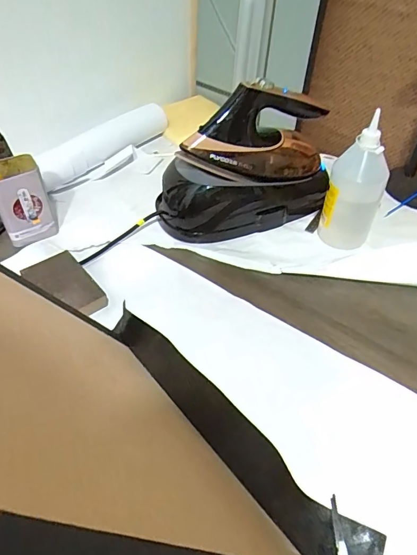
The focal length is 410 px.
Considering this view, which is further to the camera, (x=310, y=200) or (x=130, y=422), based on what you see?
(x=310, y=200)

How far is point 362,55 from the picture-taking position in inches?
29.05

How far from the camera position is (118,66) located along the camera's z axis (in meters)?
0.803

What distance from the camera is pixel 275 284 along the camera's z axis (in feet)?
1.870

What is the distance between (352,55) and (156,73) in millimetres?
390

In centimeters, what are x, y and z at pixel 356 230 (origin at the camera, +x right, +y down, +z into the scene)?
(22.9, -7.3, 63.4)

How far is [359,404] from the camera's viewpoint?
459mm

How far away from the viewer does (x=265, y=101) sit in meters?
0.592

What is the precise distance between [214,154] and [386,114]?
0.397 metres

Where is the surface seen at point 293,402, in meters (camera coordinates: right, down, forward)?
(0.100, 0.146, 0.480)

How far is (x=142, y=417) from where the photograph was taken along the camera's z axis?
10.96 inches

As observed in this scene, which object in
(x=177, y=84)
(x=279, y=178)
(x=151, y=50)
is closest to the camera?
(x=279, y=178)

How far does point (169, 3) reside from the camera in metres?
0.679

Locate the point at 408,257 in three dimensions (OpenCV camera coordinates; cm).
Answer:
(27.9, -2.8, 57.3)

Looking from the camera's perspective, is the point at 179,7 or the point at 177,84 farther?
the point at 177,84

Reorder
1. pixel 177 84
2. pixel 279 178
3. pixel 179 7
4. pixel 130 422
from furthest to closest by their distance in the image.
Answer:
1. pixel 177 84
2. pixel 179 7
3. pixel 279 178
4. pixel 130 422

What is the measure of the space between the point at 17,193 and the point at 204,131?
0.281 m

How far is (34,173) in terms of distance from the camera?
575 millimetres

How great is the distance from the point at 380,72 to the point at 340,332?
514 mm

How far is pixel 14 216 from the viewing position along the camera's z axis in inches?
23.76

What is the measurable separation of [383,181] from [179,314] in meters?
0.326

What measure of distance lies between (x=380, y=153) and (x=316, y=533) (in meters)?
0.475

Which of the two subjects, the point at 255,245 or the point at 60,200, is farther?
the point at 60,200
